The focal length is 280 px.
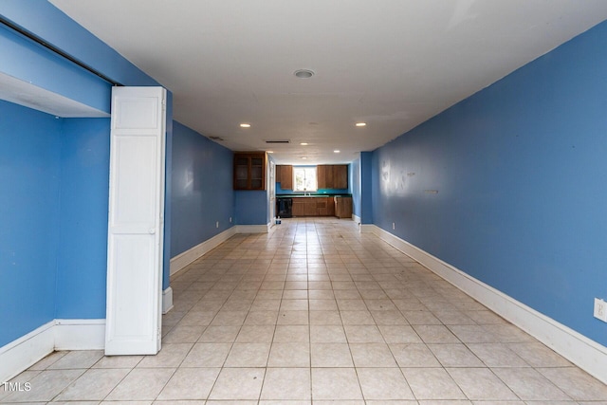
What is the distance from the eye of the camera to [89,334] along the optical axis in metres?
2.08

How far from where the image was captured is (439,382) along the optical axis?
5.48 feet

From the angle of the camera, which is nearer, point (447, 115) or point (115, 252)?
point (115, 252)

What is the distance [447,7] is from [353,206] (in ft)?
29.7

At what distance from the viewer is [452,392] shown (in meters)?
1.59

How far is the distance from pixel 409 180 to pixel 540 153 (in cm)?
268

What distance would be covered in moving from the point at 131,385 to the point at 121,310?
1.72 ft

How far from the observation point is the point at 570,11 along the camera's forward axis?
62.5 inches

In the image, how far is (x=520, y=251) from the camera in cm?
235

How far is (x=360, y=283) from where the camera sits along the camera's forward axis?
137 inches

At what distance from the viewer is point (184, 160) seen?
4227 mm

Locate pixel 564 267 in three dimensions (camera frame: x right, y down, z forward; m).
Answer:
(1.83, 0.46, 1.94)

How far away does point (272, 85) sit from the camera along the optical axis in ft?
8.71

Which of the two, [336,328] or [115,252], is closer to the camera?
[115,252]

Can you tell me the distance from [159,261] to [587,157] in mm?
2969

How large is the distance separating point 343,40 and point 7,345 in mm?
2902

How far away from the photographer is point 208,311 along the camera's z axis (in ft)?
8.84

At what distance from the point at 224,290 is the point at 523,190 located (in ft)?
10.3

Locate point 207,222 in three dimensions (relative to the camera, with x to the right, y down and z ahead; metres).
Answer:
(-1.83, 0.38, 5.24)

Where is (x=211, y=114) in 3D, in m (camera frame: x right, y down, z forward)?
(-1.20, -1.16, 3.62)

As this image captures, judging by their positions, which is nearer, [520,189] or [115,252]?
[115,252]

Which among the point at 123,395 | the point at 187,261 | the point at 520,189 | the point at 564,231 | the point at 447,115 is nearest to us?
the point at 123,395

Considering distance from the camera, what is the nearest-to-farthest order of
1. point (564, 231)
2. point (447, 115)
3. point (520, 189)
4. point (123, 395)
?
point (123, 395) → point (564, 231) → point (520, 189) → point (447, 115)
